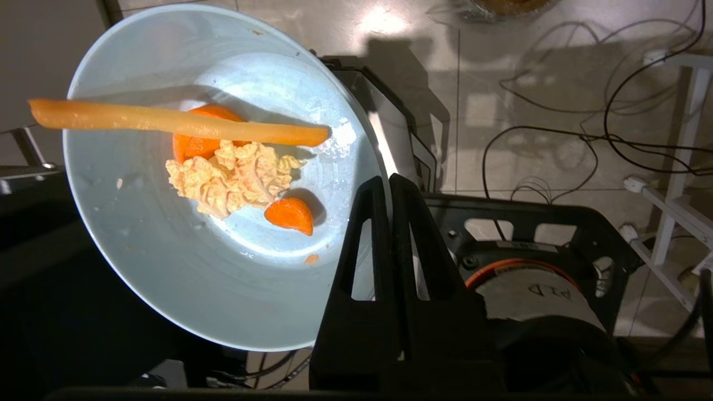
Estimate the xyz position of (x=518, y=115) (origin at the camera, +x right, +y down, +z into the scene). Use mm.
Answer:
(470, -252, 1023)

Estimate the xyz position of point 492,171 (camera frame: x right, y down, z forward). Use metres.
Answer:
(0.426, -0.097, 1.108)

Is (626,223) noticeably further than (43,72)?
Yes

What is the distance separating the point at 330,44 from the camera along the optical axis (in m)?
1.04

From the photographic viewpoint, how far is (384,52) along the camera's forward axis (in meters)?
1.02

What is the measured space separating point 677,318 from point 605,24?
1.04m

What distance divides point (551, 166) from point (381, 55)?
603 mm

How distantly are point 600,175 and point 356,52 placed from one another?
31.70 inches

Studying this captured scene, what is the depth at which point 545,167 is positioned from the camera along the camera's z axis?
1.07 meters

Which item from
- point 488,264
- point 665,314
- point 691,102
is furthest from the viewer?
point 665,314

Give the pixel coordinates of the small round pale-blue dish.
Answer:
(166, 268)

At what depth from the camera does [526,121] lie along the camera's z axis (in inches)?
40.41

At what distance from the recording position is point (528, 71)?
3.186 feet

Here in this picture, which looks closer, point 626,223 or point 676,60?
point 676,60

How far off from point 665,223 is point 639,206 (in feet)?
0.51

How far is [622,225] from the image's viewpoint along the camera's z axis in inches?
43.29

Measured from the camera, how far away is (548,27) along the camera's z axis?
91.8 cm

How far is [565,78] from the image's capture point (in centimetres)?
96.1
